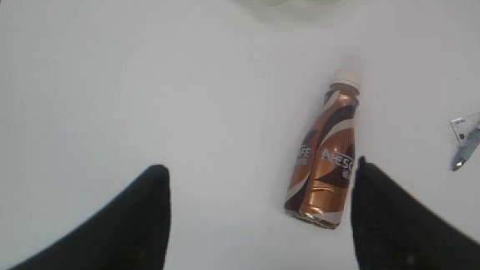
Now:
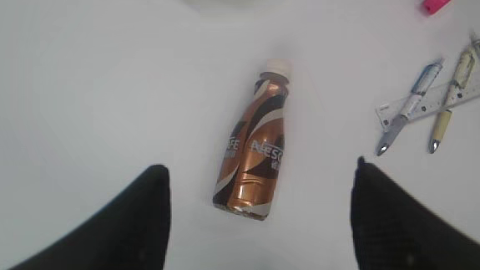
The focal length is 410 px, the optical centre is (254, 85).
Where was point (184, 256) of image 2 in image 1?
[256, 259]
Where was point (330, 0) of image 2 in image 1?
[400, 12]
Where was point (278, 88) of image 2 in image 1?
[348, 98]
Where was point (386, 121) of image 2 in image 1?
[461, 135]
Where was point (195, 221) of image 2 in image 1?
[266, 226]
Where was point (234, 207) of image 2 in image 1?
[306, 214]
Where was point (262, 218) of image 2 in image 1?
[334, 226]
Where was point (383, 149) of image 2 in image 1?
[459, 164]
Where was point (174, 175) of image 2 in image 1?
[247, 180]
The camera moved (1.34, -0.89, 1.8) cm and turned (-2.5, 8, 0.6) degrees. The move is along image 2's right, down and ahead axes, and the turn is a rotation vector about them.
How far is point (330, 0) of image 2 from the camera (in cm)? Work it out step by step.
In image 1: (400, 12)
Lens distortion: small
Without the rotation = (400, 12) rotated by (2.5, -8, -0.6) degrees = (338, -5)
Shift in x = 338 - 330 = 8 px, too small to triangulate
Depth ≈ 50.9 cm
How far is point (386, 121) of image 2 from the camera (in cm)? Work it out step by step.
In image 1: (461, 135)
Lens distortion: small
Without the rotation = (461, 135) rotated by (2.5, -8, -0.6) degrees = (393, 113)
Shift in y = 113 - 121 = -8 px, too small to triangulate
Depth ≈ 47.2 cm
